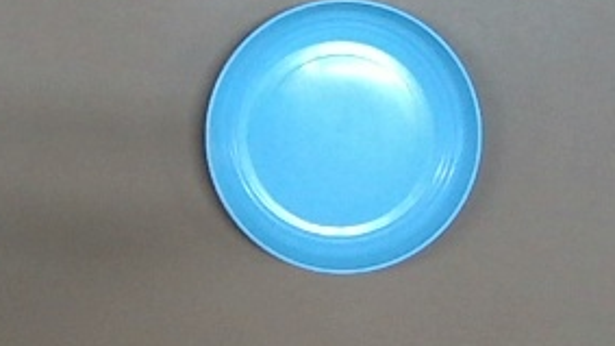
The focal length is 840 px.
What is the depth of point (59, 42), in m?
0.625
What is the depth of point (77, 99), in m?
0.627
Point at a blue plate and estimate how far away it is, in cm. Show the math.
Position in the image: (344, 114)
Edge pixels: (207, 137), (481, 137)
Size in pixels = 481 - 207 = 274 px
Real size ~ 19.7 cm
Distance from the camera = focal length * real size / size in pixels = 840 * 19.7 / 274 = 60.4 cm
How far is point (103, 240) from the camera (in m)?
0.632
